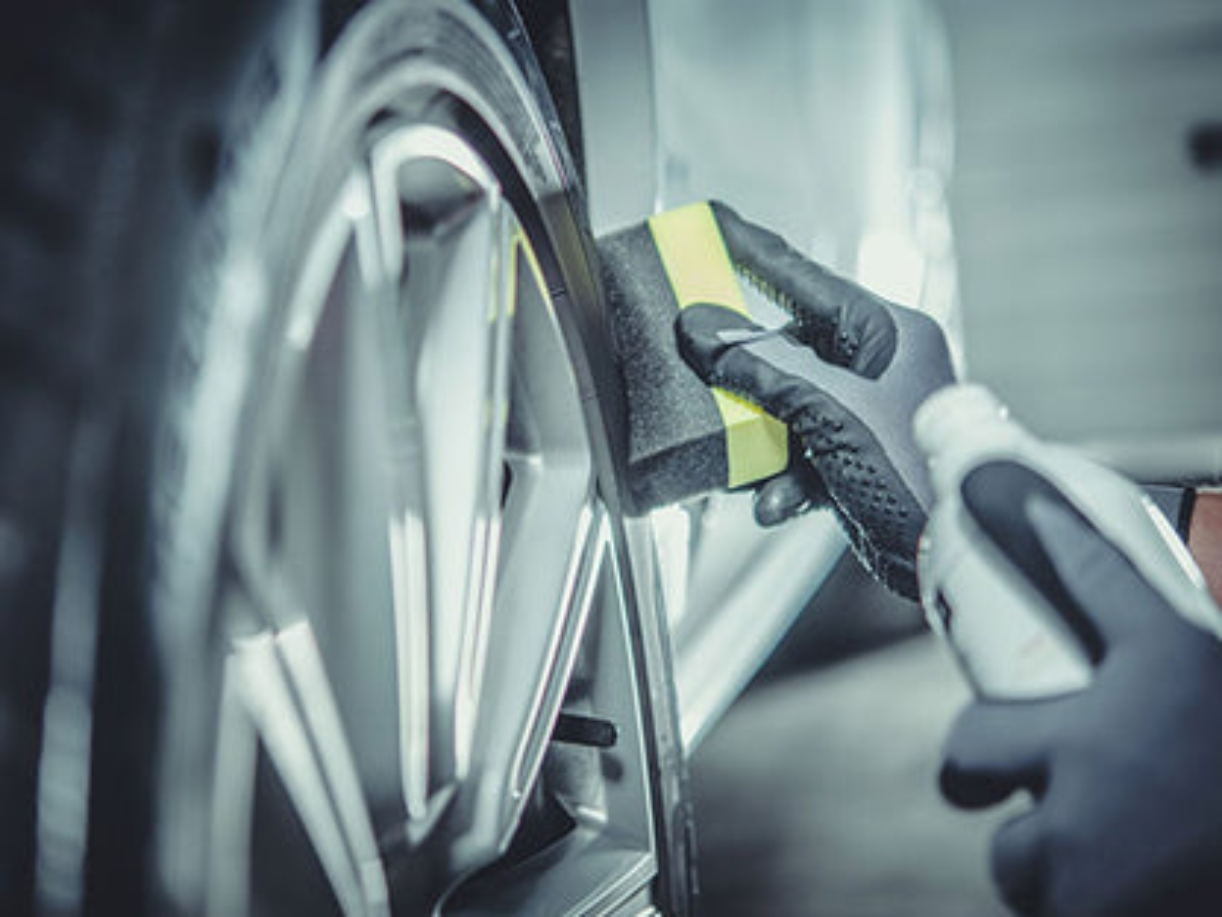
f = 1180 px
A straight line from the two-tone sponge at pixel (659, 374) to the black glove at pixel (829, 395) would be 5.9 cm long.
